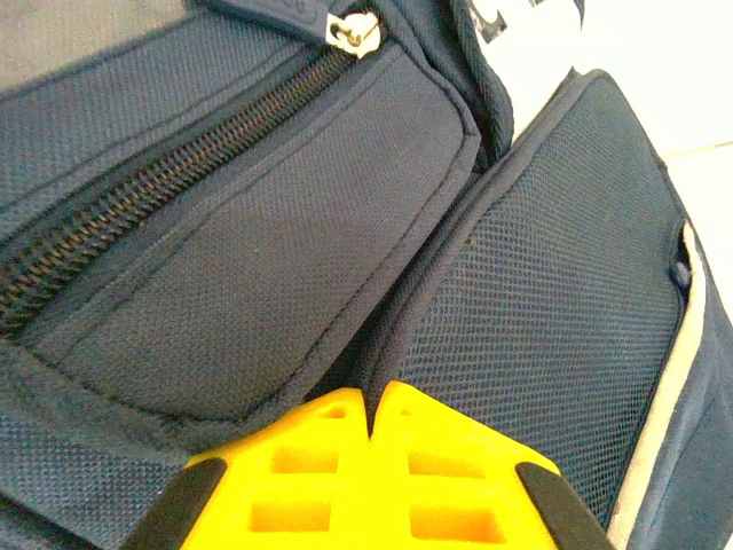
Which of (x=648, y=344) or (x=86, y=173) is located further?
(x=648, y=344)

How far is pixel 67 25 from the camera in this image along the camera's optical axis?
0.261 ft

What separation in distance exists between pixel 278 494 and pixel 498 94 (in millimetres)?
121

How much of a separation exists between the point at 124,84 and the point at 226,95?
0.061 ft

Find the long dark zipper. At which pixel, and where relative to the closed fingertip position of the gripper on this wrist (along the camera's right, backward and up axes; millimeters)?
(162, 183), offset (-38, 13, 46)

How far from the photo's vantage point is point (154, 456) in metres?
0.073

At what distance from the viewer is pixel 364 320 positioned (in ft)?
0.320

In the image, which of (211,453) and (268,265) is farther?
(268,265)

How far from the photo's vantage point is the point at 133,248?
78mm

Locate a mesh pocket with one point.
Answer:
(551, 332)

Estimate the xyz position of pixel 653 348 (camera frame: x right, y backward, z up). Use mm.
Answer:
(117, -181, -31)

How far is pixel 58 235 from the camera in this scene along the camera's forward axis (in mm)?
72

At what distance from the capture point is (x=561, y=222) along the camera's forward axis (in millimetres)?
146

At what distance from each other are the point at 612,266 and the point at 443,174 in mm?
89

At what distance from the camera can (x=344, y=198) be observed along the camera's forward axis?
101 mm

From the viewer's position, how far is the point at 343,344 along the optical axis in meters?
0.094

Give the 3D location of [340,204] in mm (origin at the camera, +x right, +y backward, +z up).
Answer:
(-5, -101, 15)

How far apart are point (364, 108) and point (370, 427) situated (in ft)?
0.246
